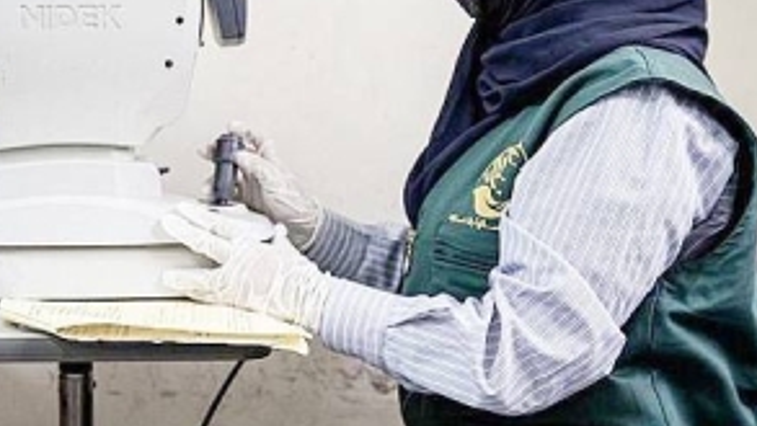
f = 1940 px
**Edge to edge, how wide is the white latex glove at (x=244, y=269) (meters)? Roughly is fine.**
~0.10 meters

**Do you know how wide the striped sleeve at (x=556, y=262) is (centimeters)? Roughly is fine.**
~19 centimeters

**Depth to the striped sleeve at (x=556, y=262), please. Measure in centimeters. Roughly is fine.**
~198 centimeters

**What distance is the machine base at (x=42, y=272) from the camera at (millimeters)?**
~2096 millimeters

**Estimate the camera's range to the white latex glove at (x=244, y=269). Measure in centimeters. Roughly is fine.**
~208 centimeters

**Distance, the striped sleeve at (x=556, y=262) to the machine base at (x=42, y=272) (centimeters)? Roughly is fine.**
~55 centimeters

